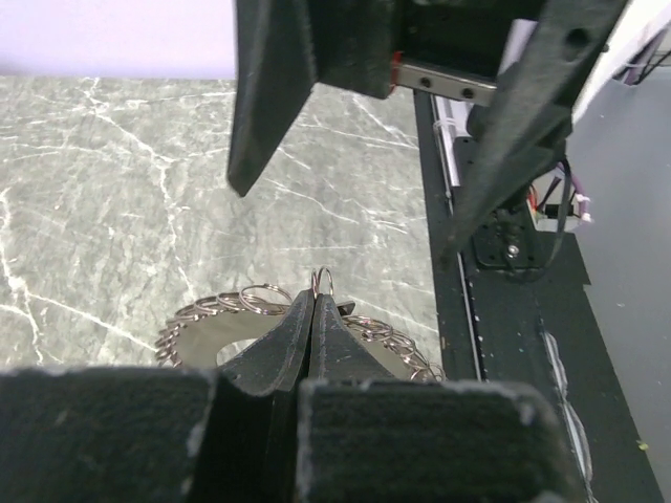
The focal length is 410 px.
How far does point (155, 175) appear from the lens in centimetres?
50.8

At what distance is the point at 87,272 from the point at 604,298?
1.733 ft

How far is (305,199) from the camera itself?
48.4cm

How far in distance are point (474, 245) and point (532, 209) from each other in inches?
3.82

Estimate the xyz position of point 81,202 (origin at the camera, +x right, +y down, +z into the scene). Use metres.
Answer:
(-0.301, -0.061, 0.484)

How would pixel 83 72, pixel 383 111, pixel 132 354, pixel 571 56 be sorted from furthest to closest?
pixel 83 72 > pixel 383 111 > pixel 132 354 > pixel 571 56

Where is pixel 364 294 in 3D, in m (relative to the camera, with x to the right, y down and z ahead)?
(0.030, 0.041, 0.411)

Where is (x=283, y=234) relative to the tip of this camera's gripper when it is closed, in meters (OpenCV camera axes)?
(-0.050, -0.040, 0.306)

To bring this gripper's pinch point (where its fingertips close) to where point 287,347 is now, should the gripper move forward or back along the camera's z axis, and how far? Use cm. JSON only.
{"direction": "back", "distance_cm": 5.6}

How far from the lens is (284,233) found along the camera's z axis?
456 mm

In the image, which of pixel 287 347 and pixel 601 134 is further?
pixel 601 134

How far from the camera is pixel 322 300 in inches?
5.34

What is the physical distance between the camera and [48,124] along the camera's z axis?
1.865 feet

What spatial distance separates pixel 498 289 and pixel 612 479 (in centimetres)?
17.6

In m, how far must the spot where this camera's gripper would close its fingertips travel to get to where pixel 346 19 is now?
0.120

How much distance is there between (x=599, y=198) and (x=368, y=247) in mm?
283

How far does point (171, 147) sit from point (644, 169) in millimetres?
603

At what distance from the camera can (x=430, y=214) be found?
47.6 centimetres

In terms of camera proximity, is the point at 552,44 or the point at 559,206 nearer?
the point at 552,44

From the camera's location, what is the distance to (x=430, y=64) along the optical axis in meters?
0.186

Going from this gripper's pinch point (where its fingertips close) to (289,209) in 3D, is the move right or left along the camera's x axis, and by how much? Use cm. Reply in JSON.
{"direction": "left", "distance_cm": 4.5}

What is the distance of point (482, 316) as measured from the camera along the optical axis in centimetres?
39.5

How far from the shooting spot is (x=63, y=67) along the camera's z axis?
67.2cm

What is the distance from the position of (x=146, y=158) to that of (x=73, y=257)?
0.519 ft

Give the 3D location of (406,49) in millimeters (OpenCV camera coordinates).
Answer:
(33, -94, 188)

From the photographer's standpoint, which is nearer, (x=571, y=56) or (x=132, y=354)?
(x=571, y=56)

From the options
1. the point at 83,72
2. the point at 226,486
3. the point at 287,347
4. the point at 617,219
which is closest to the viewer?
the point at 226,486
